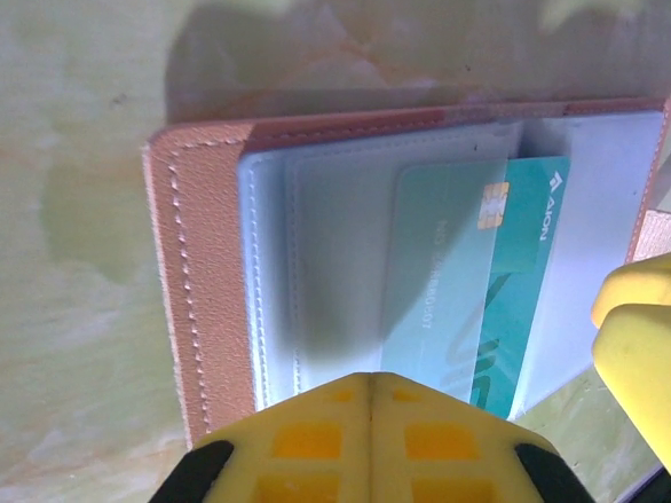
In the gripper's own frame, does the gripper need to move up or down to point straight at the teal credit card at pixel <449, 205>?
up
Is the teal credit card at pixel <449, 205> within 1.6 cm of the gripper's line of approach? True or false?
false
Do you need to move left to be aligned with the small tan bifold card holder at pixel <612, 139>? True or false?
false
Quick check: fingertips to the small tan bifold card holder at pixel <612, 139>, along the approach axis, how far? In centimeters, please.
6.0 cm
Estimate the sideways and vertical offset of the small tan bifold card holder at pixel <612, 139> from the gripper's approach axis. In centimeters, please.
7.0 cm right, 3.1 cm up
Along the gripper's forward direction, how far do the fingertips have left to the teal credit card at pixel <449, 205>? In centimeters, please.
1.9 cm
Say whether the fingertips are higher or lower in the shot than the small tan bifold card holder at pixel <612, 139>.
lower
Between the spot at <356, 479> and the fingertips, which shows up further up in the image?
the fingertips
